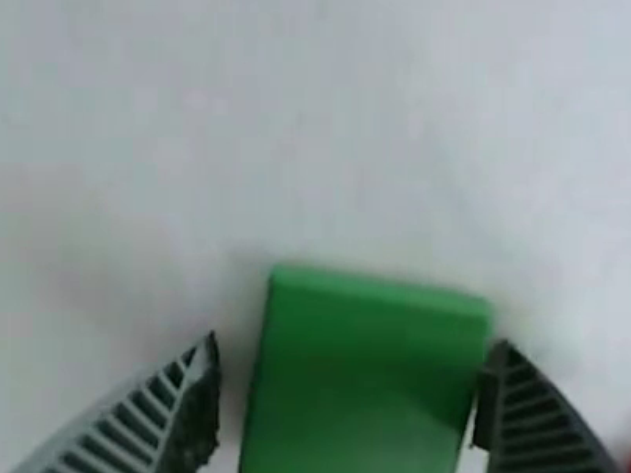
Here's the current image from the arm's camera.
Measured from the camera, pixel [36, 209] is 12.3 centimetres away.
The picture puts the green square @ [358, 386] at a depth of 12.4 centimetres.
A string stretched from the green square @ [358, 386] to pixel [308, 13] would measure 6.4 centimetres.
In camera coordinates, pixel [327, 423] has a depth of 12.4 centimetres.
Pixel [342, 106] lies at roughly 12.0 centimetres from the camera.
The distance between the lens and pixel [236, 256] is 12.6 centimetres.
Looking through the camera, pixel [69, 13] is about 11.5 centimetres away.
